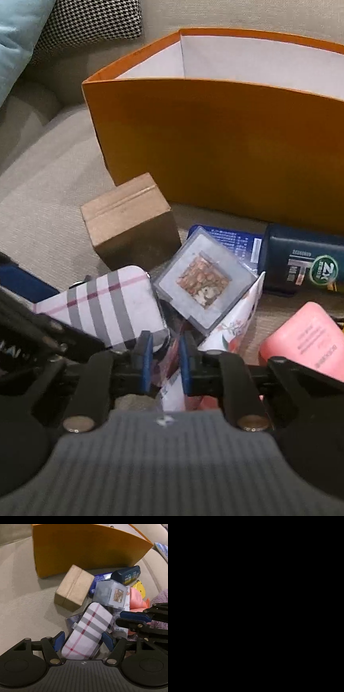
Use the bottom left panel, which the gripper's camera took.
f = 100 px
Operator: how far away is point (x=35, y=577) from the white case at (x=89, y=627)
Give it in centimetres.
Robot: 14.0cm
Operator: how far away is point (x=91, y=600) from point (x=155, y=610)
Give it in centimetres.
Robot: 11.6cm
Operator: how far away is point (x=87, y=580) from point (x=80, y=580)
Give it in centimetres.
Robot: 1.0cm
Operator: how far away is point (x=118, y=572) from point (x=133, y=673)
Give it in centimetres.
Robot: 16.4cm
